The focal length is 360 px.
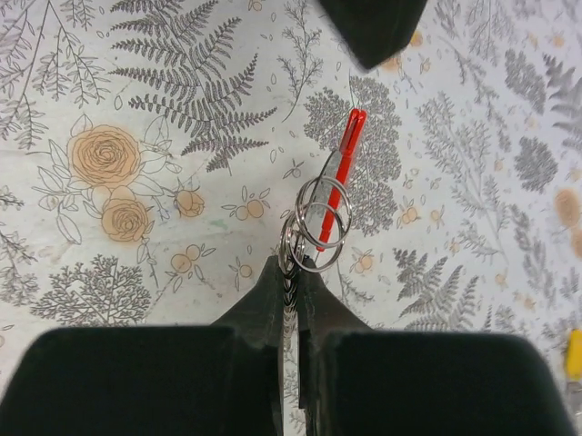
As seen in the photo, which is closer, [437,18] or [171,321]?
[171,321]

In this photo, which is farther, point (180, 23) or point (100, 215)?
point (180, 23)

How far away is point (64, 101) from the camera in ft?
0.69

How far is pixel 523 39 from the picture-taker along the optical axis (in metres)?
0.37

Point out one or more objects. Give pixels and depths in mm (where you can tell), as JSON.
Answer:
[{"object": "worktop", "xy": [110, 91], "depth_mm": 221}, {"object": "keyring", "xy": [345, 150]}]

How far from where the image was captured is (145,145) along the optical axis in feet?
0.74

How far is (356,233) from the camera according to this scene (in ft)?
0.89

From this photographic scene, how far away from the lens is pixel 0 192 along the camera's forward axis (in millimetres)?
195

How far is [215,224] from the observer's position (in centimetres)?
23.4

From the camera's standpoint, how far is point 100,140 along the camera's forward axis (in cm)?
21.6

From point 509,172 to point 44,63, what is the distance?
15.05 inches

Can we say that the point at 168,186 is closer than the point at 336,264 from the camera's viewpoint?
Yes

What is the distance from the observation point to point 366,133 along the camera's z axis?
286 mm

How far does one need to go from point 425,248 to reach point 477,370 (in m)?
0.28

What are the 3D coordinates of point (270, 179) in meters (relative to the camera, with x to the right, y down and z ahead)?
(-0.017, -0.030, 0.252)

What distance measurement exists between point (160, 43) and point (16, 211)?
137 millimetres

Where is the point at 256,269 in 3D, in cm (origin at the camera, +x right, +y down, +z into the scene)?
(-2.5, 3.2, 24.0)

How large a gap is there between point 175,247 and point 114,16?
0.509 ft
